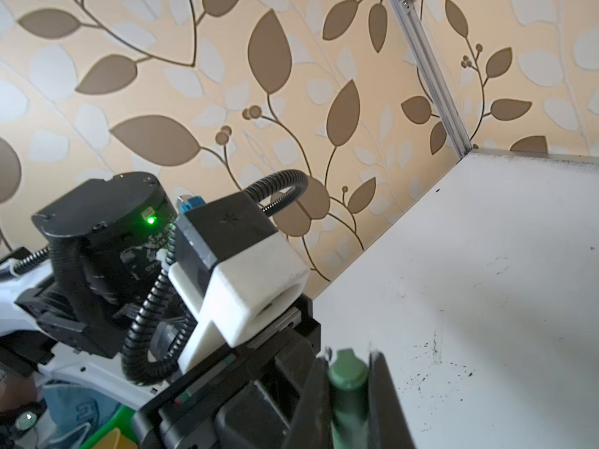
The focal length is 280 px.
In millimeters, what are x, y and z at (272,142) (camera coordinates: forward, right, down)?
(678, -58, -183)

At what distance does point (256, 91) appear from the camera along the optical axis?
64.2 centimetres

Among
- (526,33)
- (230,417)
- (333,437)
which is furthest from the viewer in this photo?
(526,33)

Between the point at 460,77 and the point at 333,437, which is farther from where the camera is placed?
the point at 460,77

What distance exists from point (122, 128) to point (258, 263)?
0.64m

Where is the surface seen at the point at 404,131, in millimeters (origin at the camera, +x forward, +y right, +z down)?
(736, 293, -242)

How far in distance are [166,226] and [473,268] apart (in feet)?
1.58

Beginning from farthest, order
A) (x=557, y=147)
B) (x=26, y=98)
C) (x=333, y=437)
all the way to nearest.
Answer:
(x=26, y=98)
(x=557, y=147)
(x=333, y=437)

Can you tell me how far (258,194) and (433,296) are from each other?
0.45 metres

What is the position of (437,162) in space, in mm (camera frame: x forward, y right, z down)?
(782, 413, -174)

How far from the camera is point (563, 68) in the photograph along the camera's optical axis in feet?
1.36

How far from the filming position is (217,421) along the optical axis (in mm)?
139

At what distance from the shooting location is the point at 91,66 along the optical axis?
0.58 metres

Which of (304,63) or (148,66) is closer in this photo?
(148,66)

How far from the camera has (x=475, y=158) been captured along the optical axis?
678 mm

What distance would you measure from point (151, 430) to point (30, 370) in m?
0.36

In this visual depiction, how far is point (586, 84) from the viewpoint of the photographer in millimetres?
398

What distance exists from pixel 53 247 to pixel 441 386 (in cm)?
42.8

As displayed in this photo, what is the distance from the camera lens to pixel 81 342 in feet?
0.76

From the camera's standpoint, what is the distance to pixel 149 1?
56.9cm

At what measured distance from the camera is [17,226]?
0.64m

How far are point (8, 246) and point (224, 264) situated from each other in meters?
0.75
